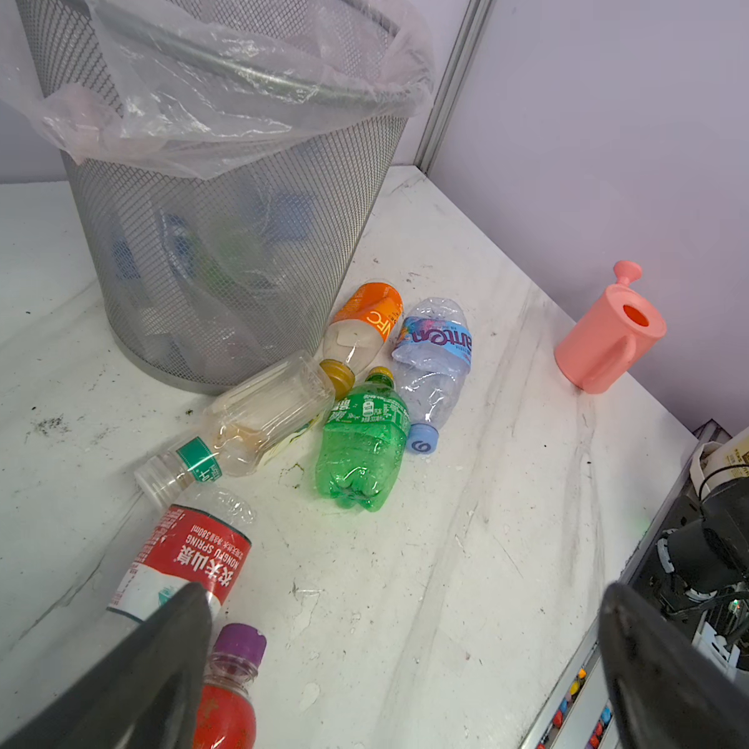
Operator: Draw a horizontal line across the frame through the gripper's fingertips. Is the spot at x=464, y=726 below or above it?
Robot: Below.
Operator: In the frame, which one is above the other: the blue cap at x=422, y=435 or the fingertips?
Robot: The blue cap at x=422, y=435.
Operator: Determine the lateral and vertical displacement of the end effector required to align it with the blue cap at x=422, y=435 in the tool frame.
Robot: Right: 0.7 inches, then down: 6.1 inches.
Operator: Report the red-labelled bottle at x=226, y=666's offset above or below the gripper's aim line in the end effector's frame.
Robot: Down: 7.3 inches.
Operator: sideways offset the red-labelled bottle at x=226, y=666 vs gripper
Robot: Left: 4.4 inches.
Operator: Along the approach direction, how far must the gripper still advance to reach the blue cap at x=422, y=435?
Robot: Approximately 11.2 inches.
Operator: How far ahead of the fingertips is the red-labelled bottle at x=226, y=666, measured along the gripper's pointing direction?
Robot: Approximately 3.8 inches.
